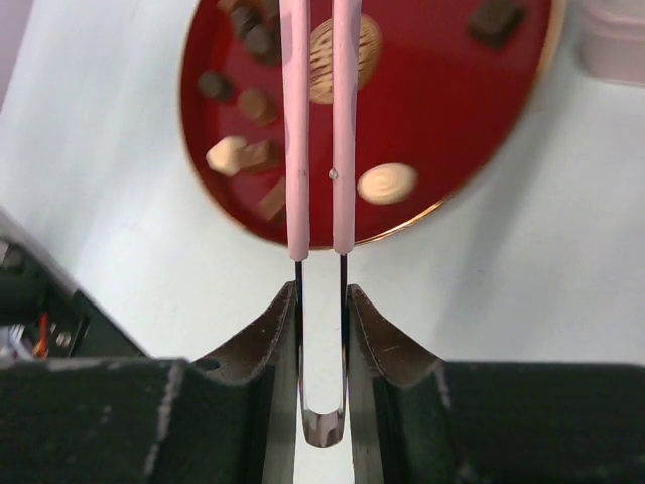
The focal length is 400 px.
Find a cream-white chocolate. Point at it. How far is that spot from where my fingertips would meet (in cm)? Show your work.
Where the fingertips would meet: pixel (323, 289), depth ≈ 14.9 cm
Cream-white chocolate: pixel (384, 186), depth ≈ 26.6 cm
Forward = object depth - fingertip depth = 26.6 - 14.9 = 11.7 cm
Right of the fingertips ≈ 4.0 cm
Down from the fingertips ≈ -5.6 cm
Straight-line distance = √(forward² + right² + down²) = √(11.7² + 4.0² + (-5.6)²) = 13.6 cm
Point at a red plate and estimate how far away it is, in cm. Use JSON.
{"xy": [441, 100], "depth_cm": 26.5}
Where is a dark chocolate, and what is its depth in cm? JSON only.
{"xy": [496, 19], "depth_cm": 23.6}
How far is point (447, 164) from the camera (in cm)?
25.9
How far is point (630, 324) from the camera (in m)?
0.209
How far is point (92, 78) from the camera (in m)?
0.475
